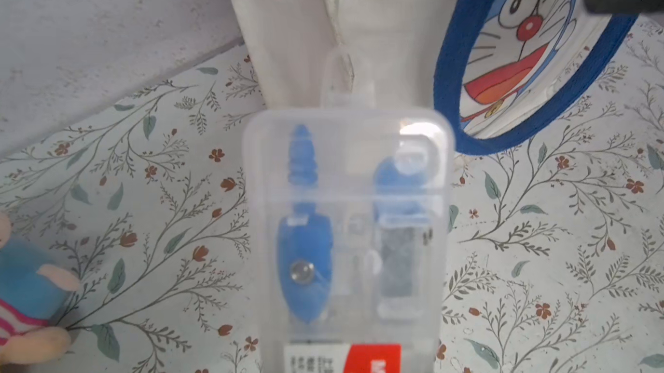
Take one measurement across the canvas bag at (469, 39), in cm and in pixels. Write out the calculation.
Real span ≈ 28.5 cm
Endpoints: (244, 39), (622, 39)
Span in the image = 622 - 244 = 378 px
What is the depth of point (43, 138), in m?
0.380
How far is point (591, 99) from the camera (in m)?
0.391
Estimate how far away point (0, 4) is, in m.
0.292
